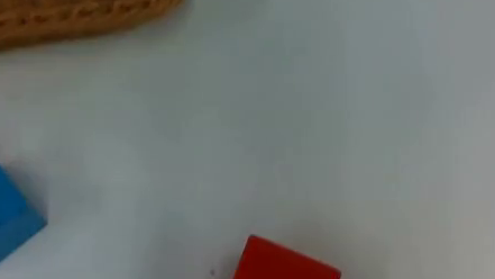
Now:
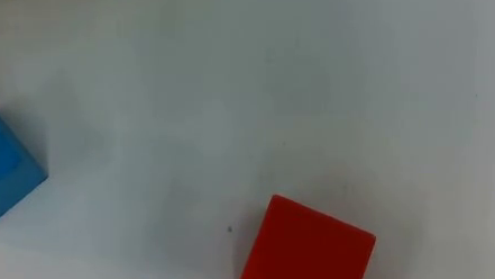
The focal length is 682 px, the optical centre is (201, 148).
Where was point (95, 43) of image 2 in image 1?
[92, 104]
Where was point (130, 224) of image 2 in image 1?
[121, 265]
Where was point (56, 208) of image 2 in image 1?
[54, 251]
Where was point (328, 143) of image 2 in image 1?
[299, 192]
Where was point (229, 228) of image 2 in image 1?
[211, 269]
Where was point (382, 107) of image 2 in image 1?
[346, 161]
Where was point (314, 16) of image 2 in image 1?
[286, 81]
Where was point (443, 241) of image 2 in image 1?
out of view
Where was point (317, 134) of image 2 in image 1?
[289, 184]
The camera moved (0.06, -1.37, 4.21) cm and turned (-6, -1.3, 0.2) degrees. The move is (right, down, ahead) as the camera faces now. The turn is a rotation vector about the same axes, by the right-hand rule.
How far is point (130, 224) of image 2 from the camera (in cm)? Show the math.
Same point in image 1: (121, 265)
Lens distortion: small
Corrected for the turn = (121, 265) rotated by (6, 1.3, -0.2) degrees = (138, 193)
Parallax in y = 193 - 224 = -31 px
Pixels from centre = 193 - 148 = 45 px
Depth = (focal length × move down - pixels from centre × move ahead) / parallax = (682 × (-1.37) - 45 × 4.21) / (-31) = (-934.34 - 189.45) / (-31) = -1123.79 / (-31) = 36.3 cm
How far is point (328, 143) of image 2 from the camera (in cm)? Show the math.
Same point in image 1: (299, 192)
Lens distortion: small
Corrected for the turn = (299, 192) rotated by (6, 1.3, -0.2) degrees = (315, 120)
Parallax in y = 120 - 143 = -23 px
Pixels from centre = 120 - 148 = -28 px
Depth = (focal length × move down - pixels from centre × move ahead) / parallax = (682 × (-1.37) - (-28) × 4.21) / (-23) = (-934.34 - (-117.88)) / (-23) = -816.46 / (-23) = 35.5 cm
